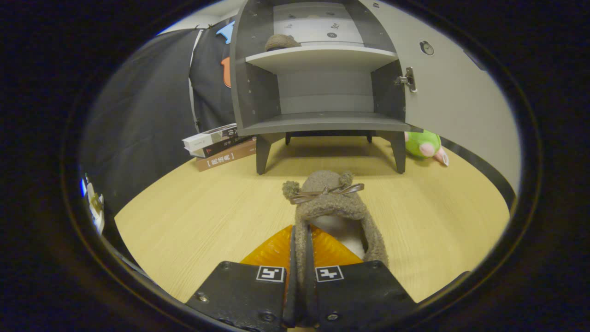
In terms of distance from the camera, does pixel column 192, row 82 exceed pixel column 218, row 229?
Yes
Estimate how far from the lens pixel column 244, row 150 is.
Seen from the camera, pixel column 244, row 150 lies at a depth of 19.8 inches.
I'm trying to tell which is farther from the camera, pixel column 258, row 268 or pixel column 280, row 240.
Between pixel column 258, row 268 and pixel column 280, row 240, the greater distance from the camera belongs to pixel column 280, row 240.
